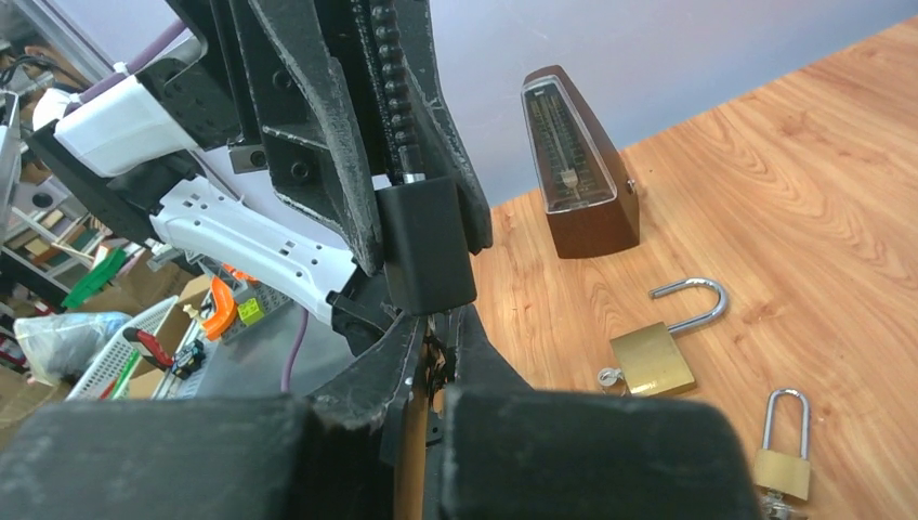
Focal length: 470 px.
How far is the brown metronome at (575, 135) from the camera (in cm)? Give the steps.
Real size: about 20.4 cm
Opposite edges: (560, 67), (603, 255)
Apparent size = sqrt((603 - 560)^2 + (255 - 67)^2) = 193 px
Distance from the camera = focal length * real size / apparent size = 470 * 20.4 / 193 = 49.7 cm
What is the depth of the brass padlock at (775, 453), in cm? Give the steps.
Real size: about 3.2 cm
Opposite edges: (757, 453), (808, 453)
Apparent size = 808 - 757 = 51 px
Distance from the camera = focal length * real size / apparent size = 470 * 3.2 / 51 = 29.5 cm
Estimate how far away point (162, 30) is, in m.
0.58
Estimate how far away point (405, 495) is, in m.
0.07
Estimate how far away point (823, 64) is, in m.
0.56
